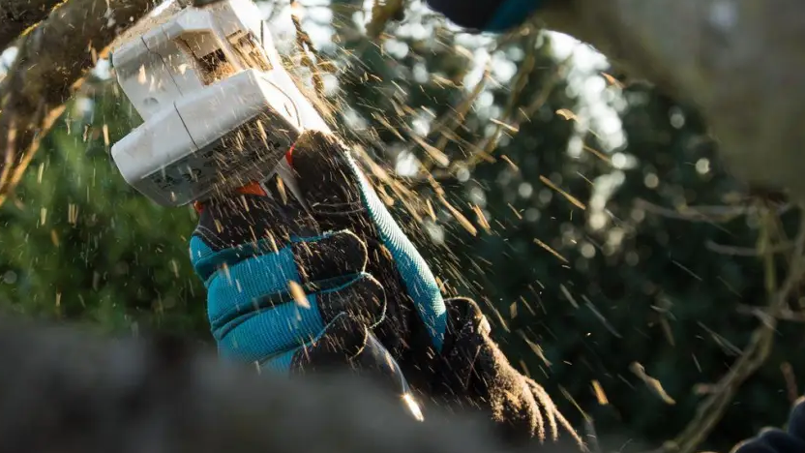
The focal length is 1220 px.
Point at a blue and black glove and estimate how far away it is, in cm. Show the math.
Pixel: (349, 295)
Endpoints: (201, 205), (573, 437)
Span in pixels = sqrt((573 - 201)**2 + (437 - 205)**2) = 438 px
True span ~ 20.7 cm
Distance = focal length * true span / span in pixels = 1220 * 20.7 / 438 = 57.7 cm
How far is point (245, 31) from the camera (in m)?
0.61
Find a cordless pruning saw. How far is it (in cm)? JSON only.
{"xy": [205, 81], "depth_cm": 59.8}
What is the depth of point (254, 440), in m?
0.20
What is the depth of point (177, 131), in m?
0.57
